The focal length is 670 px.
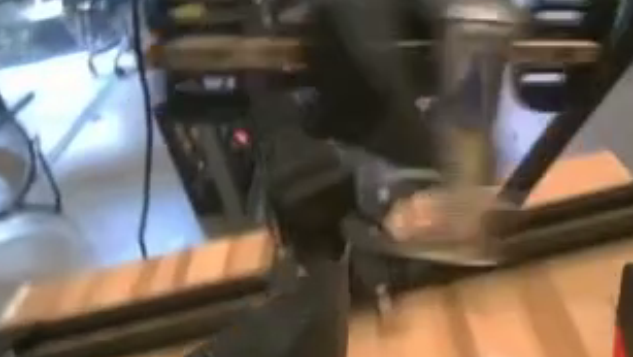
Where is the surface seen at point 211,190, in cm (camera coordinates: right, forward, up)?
(-37.6, 258.4, -4.5)

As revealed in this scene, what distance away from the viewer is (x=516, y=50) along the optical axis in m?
0.260

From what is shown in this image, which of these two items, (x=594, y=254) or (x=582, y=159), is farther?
(x=582, y=159)

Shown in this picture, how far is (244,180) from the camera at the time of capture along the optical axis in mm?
2231

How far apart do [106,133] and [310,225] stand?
139.35 inches

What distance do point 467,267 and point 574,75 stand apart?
16.37 inches

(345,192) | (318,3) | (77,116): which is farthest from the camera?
(77,116)

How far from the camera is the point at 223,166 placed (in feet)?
7.103

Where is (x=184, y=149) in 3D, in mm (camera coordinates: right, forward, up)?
(-473, 2590, 107)

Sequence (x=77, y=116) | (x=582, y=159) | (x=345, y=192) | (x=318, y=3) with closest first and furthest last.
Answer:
(x=318, y=3) → (x=345, y=192) → (x=582, y=159) → (x=77, y=116)

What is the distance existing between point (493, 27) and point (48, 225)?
3.152 metres

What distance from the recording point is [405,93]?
220 mm

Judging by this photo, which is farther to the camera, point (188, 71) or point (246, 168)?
point (246, 168)

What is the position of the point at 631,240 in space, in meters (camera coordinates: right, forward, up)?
(0.322, 0.640, -0.064)

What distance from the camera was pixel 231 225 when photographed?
2531 millimetres

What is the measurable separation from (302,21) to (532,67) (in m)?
0.100

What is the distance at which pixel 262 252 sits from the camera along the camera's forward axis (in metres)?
0.806

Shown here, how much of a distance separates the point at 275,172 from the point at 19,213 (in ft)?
9.857

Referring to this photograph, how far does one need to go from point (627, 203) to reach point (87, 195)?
2967 millimetres

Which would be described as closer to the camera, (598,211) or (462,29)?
(462,29)

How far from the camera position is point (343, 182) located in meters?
0.622

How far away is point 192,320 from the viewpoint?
720mm

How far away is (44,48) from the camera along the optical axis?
14.080 ft
